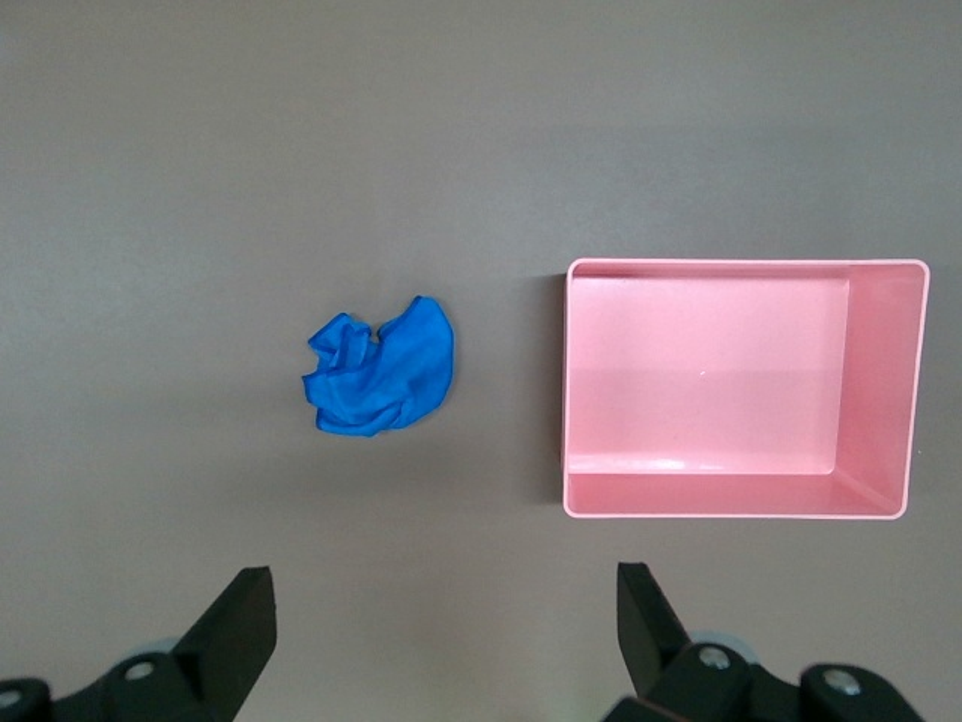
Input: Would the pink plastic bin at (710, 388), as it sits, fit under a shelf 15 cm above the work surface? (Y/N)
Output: Y.
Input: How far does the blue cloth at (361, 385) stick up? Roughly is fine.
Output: ~4 cm.
